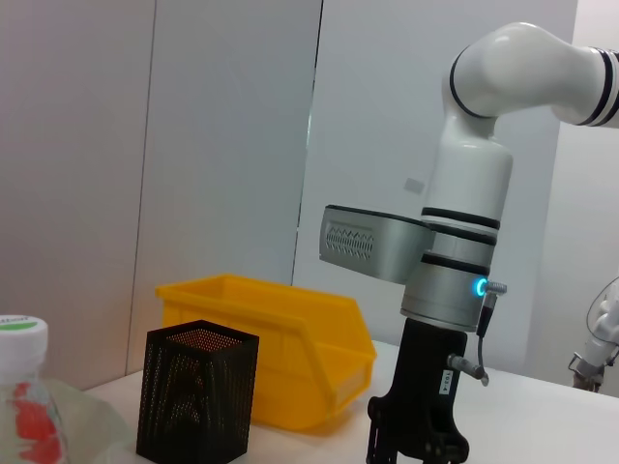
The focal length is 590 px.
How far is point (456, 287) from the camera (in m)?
0.419
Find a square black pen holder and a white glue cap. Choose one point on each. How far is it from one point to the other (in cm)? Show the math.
Square black pen holder: pixel (198, 379), depth ≈ 48.2 cm
White glue cap: pixel (22, 333), depth ≈ 26.1 cm
Gap in the image plane ≈ 8.4 cm
Depth gap = 48.2 − 26.1 = 22.1 cm
Distance = √(gap in the image plane² + depth gap²) = √(8.4² + 22.1²) = 23.6 cm
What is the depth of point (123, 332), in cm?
68.9
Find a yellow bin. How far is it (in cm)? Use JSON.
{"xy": [316, 355], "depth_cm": 57.1}
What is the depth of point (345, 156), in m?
1.016
